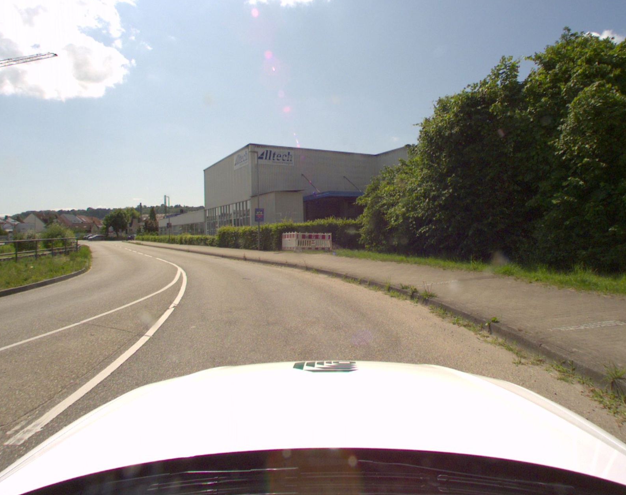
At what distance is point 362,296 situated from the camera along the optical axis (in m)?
8.08

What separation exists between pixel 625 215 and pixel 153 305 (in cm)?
1076

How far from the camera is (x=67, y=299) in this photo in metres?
9.11

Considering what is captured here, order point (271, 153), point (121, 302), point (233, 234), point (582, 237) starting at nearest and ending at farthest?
point (121, 302) < point (582, 237) < point (233, 234) < point (271, 153)

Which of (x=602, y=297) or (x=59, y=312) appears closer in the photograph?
(x=602, y=297)

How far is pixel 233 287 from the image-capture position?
32.0ft

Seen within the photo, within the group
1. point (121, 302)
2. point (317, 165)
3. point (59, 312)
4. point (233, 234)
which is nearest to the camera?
point (59, 312)

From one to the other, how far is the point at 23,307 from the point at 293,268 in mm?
8475

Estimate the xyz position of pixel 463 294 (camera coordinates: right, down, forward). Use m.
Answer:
(2.83, 0.86, 7.22)

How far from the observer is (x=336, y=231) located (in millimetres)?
24497

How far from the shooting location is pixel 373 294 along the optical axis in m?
8.47

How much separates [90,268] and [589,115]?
19.1m

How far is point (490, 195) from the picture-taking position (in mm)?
12310

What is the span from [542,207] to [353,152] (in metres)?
30.6

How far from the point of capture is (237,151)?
122 ft

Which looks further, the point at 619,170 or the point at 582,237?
the point at 582,237

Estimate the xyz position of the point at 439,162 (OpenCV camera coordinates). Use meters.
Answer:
(4.52, -3.01, 13.38)

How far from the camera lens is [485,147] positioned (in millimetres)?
11071

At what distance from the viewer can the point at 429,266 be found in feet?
37.6

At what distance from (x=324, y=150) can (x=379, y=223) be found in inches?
891

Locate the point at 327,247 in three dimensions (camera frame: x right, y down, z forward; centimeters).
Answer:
(86, -3, 2217)

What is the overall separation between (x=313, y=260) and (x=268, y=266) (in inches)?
76.3

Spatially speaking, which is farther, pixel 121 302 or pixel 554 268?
pixel 554 268
